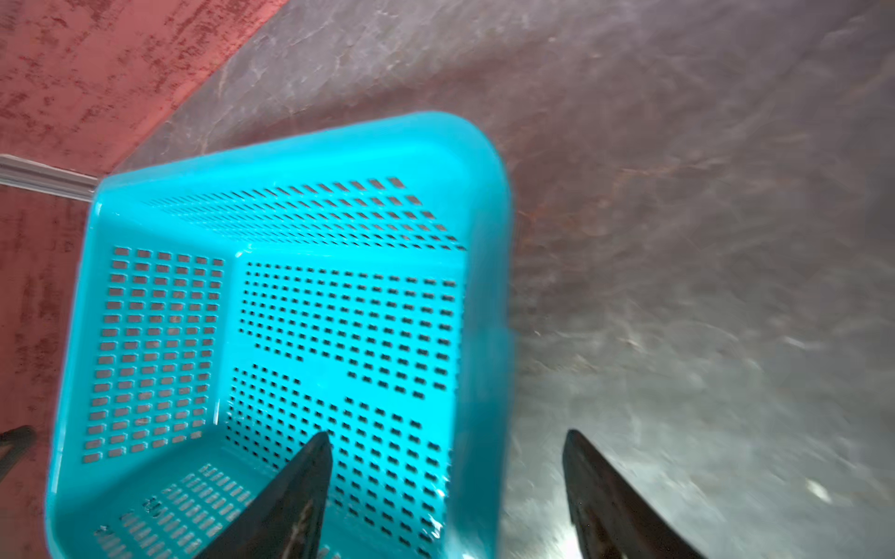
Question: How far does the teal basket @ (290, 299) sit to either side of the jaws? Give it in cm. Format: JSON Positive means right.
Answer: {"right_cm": -14.1}

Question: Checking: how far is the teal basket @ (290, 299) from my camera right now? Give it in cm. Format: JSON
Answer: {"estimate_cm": 28.7}

